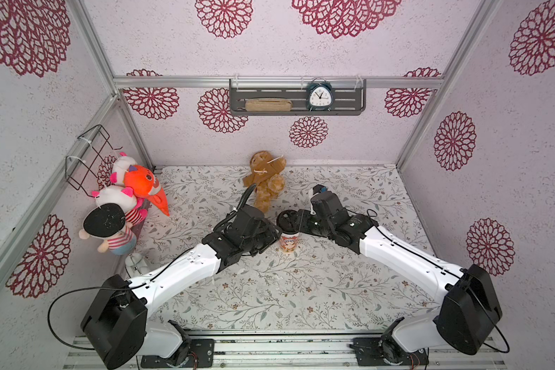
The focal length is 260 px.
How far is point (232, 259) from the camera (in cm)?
60.3
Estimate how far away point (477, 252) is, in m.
0.84
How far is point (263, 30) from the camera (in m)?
0.83
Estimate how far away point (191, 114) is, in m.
1.07
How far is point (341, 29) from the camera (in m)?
0.83
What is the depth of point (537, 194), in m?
0.65
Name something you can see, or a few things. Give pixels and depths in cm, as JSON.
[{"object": "black wire basket", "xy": [84, 174], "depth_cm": 76.6}, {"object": "black-haired doll plush", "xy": [108, 221], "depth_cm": 78.0}, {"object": "teal alarm clock", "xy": [320, 94], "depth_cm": 91.5}, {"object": "pink white pig plush", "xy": [116, 193], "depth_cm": 85.8}]
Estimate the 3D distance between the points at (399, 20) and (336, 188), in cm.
63.0
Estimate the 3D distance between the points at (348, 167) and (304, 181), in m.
0.24
